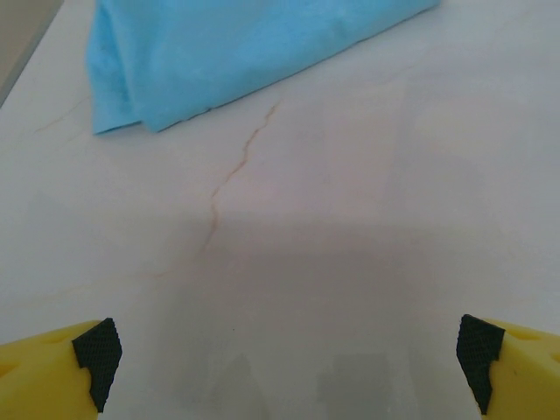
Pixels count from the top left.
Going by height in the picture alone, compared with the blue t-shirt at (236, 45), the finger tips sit lower.
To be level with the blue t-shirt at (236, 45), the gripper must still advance 5.5 inches.
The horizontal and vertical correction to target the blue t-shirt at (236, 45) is 1.1 inches to the left and 2.8 inches up.
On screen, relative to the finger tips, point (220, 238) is higher.
